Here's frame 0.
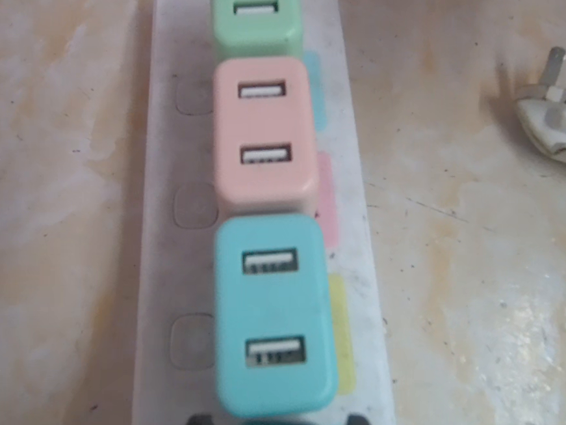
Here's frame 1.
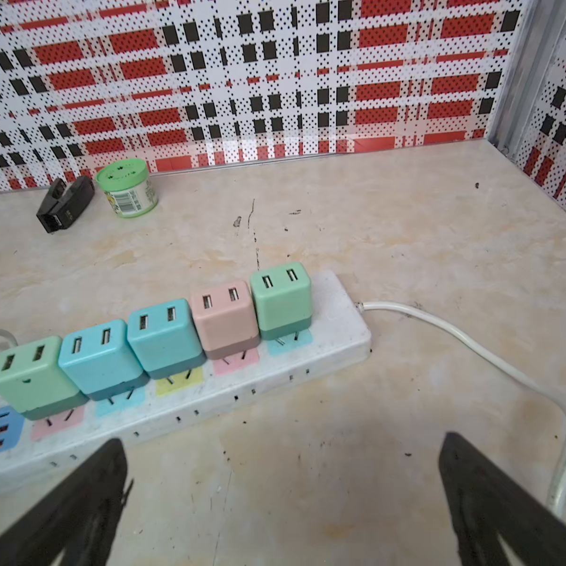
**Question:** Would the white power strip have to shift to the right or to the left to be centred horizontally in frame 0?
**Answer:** right

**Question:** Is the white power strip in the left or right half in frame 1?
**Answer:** left

